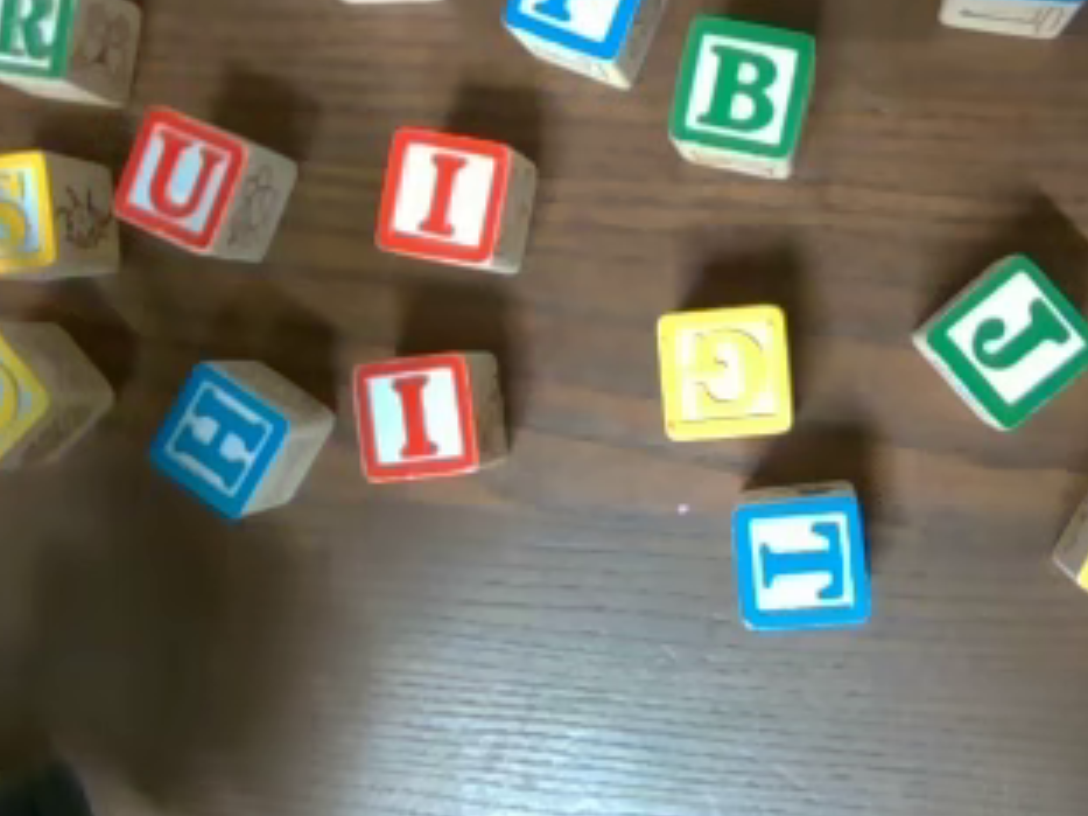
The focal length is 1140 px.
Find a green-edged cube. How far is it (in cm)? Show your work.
Position in the image: (1009, 341)
Edge pixels: (956, 388), (1062, 296)
Apparent size = √((1062 - 956)² + (388 - 296)²) = 140 px
Real size ≈ 3.1 cm
Depth = focal length · real size / apparent size = 1140 · 3.1 / 140 = 25.2 cm
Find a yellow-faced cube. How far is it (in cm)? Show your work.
Position in the image: (729, 400)
Edge pixels: (664, 379), (789, 367)
Apparent size = √((789 - 664)² + (379 - 367)²) = 126 px
Real size ≈ 3.0 cm
Depth = focal length · real size / apparent size = 1140 · 3.0 / 126 = 27.1 cm
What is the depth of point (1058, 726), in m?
0.290
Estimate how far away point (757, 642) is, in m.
0.301
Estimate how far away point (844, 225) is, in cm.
29.3
